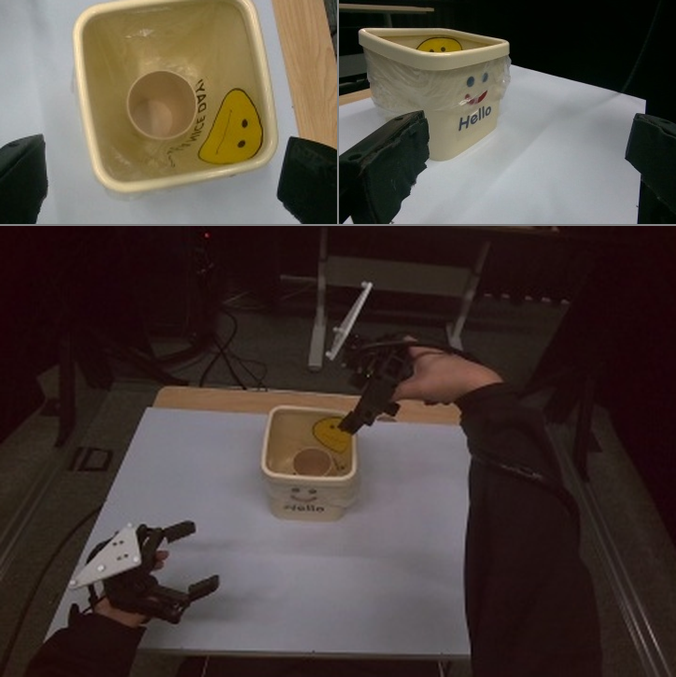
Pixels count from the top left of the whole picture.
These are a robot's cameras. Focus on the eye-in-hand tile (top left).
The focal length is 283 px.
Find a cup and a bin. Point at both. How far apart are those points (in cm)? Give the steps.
Cup: pixel (161, 104), depth ≈ 36.9 cm
Bin: pixel (171, 179), depth ≈ 22.5 cm
Gap in the image plane ≈ 7.7 cm
Depth gap = 36.9 - 22.5 = 14.4 cm
Total distance = sqrt(gap in the image plane^2 + depth gap^2) = sqrt(7.7^2 + 14.4^2) = 16.3 cm
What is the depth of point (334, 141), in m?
0.42
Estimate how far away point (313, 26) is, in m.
0.42
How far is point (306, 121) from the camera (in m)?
0.41
